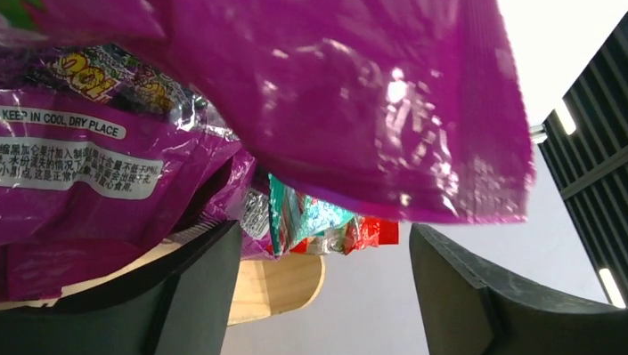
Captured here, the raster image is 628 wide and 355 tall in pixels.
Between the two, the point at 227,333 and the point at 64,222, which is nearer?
the point at 64,222

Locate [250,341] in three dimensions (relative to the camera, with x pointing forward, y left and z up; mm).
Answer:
(850, 138, -362)

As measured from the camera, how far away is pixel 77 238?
0.112 metres

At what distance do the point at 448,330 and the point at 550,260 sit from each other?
0.825 metres

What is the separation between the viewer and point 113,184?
10.5 cm

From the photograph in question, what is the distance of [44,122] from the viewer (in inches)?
3.88

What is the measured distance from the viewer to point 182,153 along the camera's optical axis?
0.378 ft

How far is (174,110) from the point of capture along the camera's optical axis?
0.113 meters

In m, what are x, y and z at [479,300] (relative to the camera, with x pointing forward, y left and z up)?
(0.077, -0.034, -0.025)

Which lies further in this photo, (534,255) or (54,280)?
(534,255)

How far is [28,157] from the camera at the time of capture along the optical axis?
9.8cm

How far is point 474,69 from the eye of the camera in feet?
0.201

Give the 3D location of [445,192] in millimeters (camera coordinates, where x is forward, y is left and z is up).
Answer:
(59, -21, -2)

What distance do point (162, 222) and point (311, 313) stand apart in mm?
774

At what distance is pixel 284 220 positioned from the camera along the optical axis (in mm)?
155

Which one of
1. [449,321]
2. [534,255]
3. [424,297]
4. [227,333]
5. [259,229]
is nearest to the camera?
[449,321]

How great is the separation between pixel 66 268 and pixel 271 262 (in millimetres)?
230

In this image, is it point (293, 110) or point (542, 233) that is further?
point (542, 233)

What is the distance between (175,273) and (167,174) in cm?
3.5

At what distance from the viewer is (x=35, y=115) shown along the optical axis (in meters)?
0.097

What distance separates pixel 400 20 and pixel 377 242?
1.018ft

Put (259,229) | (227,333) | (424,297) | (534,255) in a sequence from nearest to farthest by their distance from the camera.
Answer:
(424,297)
(259,229)
(534,255)
(227,333)

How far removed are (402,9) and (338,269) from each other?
83.6 centimetres
